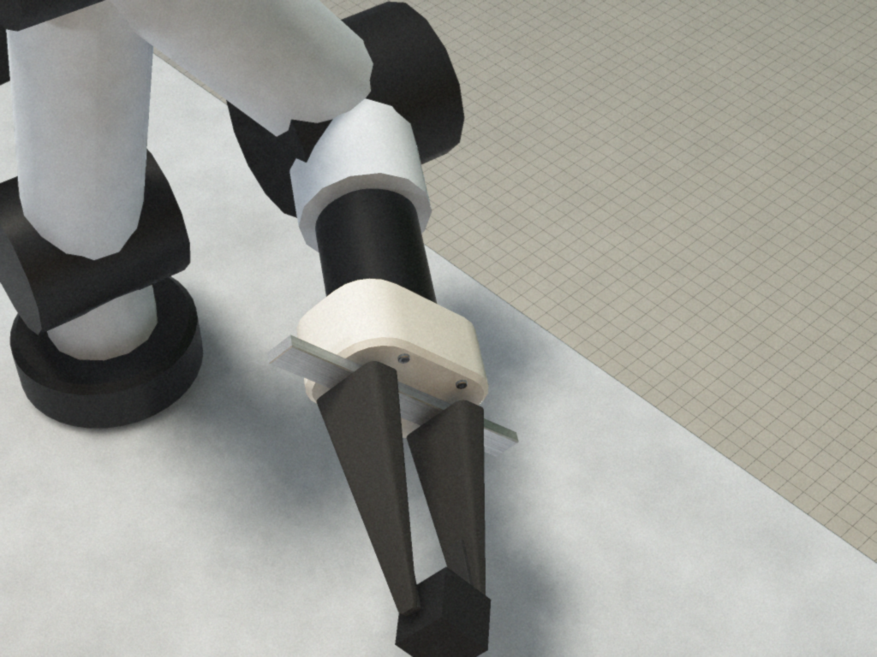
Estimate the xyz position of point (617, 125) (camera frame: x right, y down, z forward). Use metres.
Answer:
(0.243, -0.277, 2.045)

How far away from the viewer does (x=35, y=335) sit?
32.33 inches

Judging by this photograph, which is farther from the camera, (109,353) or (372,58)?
(109,353)

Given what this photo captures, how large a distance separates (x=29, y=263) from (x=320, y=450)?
184 mm

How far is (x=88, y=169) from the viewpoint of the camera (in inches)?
26.52

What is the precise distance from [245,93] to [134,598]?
10.41 inches

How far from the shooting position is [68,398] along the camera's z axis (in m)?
0.80

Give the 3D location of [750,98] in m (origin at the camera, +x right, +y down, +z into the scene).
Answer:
(0.434, -0.320, 2.085)

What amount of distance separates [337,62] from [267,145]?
2.59 inches

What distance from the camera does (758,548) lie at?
76.1cm

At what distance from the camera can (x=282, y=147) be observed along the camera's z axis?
2.250 feet

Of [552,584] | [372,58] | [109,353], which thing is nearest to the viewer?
[372,58]

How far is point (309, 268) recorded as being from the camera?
0.91 meters

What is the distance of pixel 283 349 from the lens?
0.57 meters

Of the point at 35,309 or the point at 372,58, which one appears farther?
the point at 35,309

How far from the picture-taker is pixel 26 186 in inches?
27.85

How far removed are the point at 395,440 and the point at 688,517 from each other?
0.25 meters

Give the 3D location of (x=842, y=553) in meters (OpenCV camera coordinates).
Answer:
(0.204, 0.114, 0.759)

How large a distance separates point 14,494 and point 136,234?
15.5cm

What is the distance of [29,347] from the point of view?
815 millimetres

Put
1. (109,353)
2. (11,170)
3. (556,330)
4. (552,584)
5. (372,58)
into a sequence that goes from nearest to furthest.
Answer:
(372,58)
(552,584)
(109,353)
(11,170)
(556,330)

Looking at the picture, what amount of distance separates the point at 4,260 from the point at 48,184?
0.09 metres
